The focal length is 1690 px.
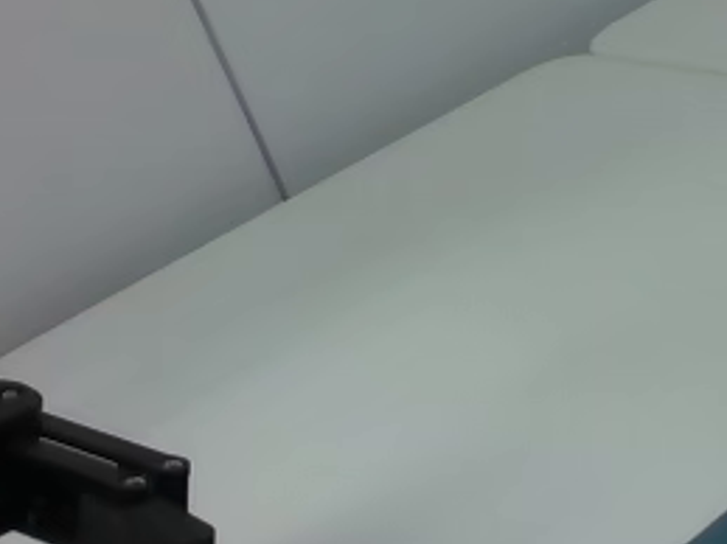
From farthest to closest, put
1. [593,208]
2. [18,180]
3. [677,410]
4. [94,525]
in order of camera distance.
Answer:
[18,180] → [593,208] → [677,410] → [94,525]

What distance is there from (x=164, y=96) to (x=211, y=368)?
215 mm

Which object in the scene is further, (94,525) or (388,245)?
(388,245)

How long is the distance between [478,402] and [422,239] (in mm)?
175

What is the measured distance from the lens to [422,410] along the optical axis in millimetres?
606

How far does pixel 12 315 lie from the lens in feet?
2.901

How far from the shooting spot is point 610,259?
65.4 centimetres

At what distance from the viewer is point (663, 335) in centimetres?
58.1

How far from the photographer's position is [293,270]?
0.793 metres

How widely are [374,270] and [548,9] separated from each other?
274mm

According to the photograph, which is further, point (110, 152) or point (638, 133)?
point (110, 152)

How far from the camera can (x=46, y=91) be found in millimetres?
866

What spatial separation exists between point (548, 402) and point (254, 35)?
0.386m

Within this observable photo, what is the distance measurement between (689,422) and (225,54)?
1.455 ft

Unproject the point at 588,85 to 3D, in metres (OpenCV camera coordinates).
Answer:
(0.113, -0.094, 0.853)

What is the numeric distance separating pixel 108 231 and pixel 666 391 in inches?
16.71

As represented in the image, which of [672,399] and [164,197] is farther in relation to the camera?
[164,197]

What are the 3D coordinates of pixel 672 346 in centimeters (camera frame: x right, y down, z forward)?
(10.4, 2.5, 57.0)

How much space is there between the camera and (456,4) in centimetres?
93.6

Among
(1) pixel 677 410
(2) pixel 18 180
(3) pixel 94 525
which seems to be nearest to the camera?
(3) pixel 94 525

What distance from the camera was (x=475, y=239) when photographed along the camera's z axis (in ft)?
2.396

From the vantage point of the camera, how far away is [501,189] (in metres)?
0.773

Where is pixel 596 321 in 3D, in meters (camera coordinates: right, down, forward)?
(0.084, 0.018, 0.612)
